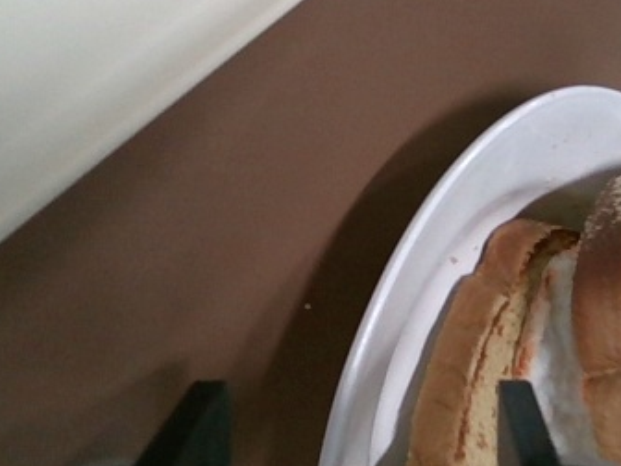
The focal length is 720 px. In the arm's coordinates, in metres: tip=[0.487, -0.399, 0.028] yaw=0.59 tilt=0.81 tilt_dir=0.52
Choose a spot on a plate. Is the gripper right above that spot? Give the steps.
Plate: at (538, 163)
Spot straight below the gripper: (350, 408)
Offset right in the picture: about 0.096 m
Offset up in the picture: about 0.044 m
Picture right, in the arm's axes = (cos(yaw), sin(yaw)) = (cos(0.59), sin(0.59)) = (0.831, 0.556)
Picture up, in the arm's axes = (-sin(yaw), cos(yaw)) = (-0.556, 0.831)
Move = offset right * picture right + offset up * picture up = 0.096 * (0.831, 0.556) + 0.044 * (-0.556, 0.831) = (0.055, 0.090) m
New position = tip + move = (0.487, -0.399) + (0.055, 0.090) = (0.542, -0.309) m
Distance to move = sqrt(0.055^2 + 0.090^2) = 0.105 m
Lined up (within 0.02 m)? 0.105 >= 0.02, so no
